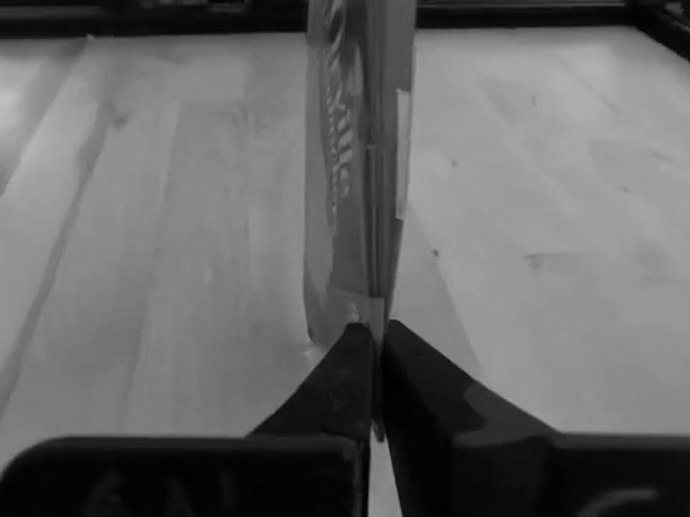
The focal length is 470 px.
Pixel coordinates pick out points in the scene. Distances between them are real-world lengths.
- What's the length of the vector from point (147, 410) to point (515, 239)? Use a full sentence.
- Point (515, 239) lies at a distance from point (147, 410) of about 193 millimetres.
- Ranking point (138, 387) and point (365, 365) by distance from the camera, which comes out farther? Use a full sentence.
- For point (138, 387) versus point (365, 365), the deeper object is point (138, 387).
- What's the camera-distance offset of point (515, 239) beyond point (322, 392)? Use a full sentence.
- Point (515, 239) is more remote from the camera than point (322, 392) by 179 millimetres.
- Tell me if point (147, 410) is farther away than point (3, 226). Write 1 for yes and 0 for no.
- 0
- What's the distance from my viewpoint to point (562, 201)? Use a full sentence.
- The depth of point (562, 201) is 273 millimetres.
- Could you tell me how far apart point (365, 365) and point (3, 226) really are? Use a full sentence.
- The distance from point (365, 365) to point (3, 226) is 238 millimetres.
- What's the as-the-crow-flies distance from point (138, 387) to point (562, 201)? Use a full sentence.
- Point (562, 201) lies at a distance from point (138, 387) of about 242 millimetres.
